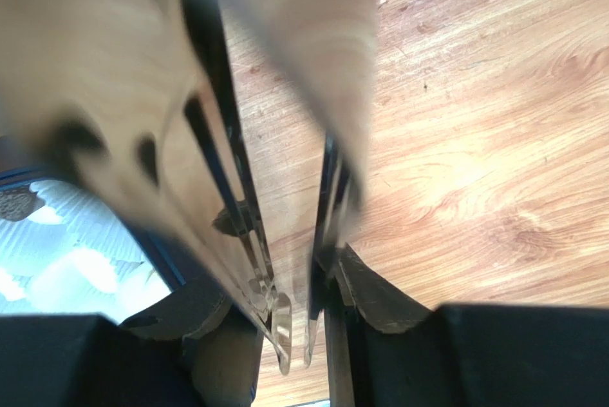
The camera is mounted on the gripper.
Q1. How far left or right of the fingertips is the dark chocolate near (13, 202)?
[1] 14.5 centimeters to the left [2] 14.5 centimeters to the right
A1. 1

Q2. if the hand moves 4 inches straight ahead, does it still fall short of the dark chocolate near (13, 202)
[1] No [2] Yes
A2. 1

